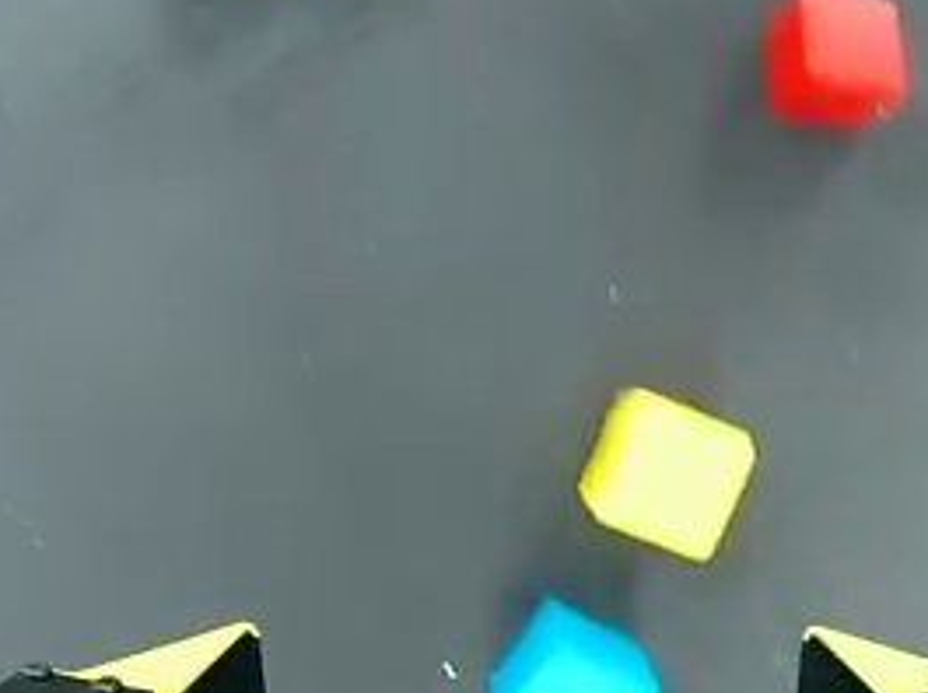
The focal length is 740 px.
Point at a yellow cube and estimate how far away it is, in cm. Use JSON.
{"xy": [670, 467], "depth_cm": 16.4}
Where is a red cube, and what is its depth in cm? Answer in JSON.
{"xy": [831, 36], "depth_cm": 16.9}
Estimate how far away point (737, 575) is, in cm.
19.5
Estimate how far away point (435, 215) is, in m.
0.195
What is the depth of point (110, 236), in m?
0.193
